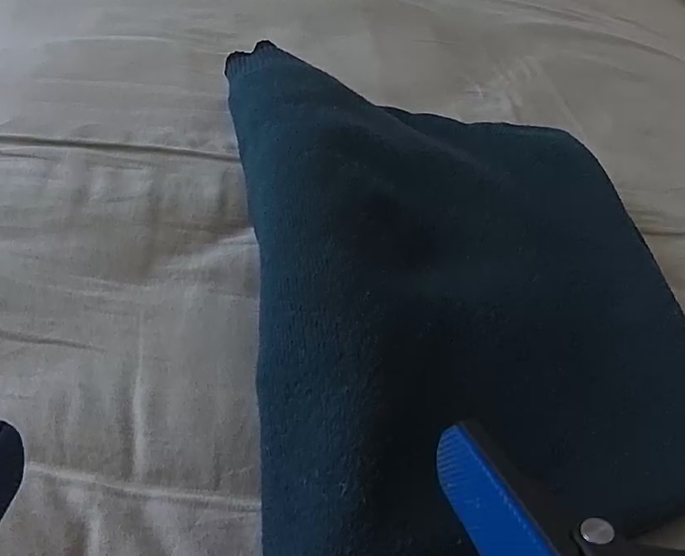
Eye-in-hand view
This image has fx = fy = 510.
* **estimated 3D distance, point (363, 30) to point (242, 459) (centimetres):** 41.7
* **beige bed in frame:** Yes
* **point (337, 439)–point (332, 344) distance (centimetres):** 3.3
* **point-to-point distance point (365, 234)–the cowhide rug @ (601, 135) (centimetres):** Cowhide rug not found
